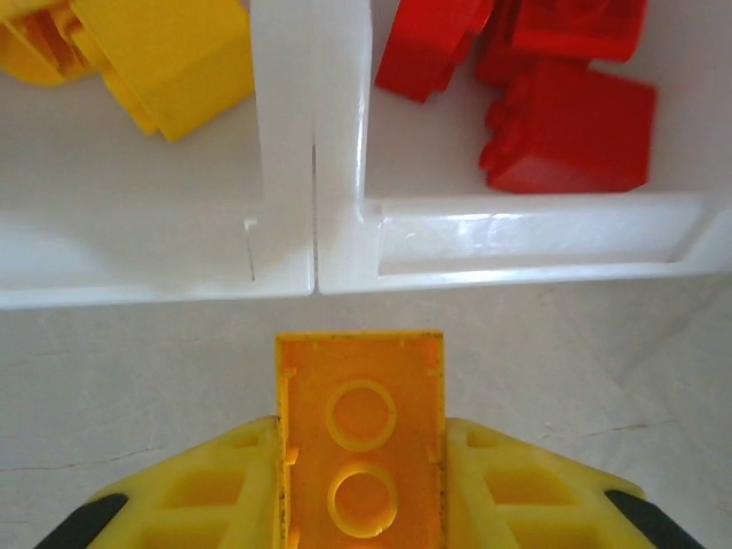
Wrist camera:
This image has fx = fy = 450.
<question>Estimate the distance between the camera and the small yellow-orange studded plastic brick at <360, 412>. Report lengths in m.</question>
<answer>about 0.079 m</answer>
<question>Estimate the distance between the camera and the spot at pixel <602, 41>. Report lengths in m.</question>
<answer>about 0.121 m</answer>
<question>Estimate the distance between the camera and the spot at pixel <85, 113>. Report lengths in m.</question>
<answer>about 0.148 m</answer>
